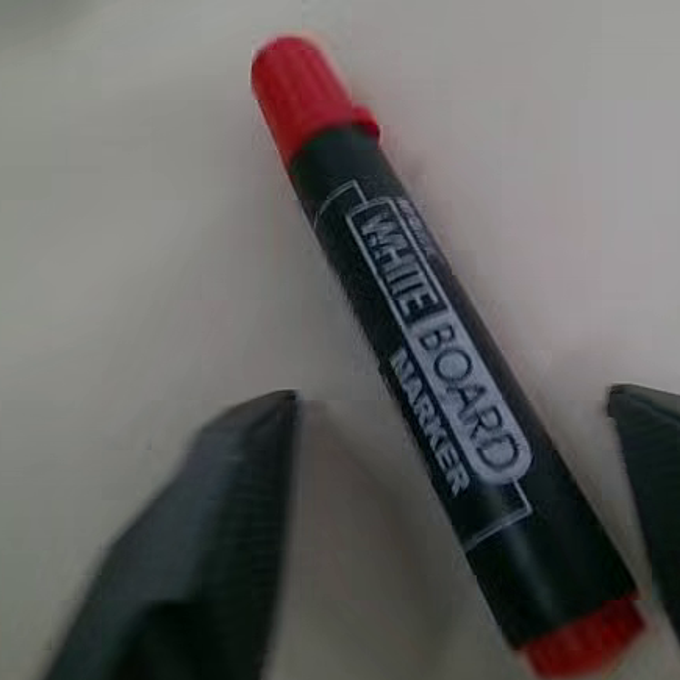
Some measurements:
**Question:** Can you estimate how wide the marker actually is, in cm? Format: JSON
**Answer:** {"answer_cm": 1.7}

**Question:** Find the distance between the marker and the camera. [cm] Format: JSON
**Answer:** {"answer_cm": 7.9}

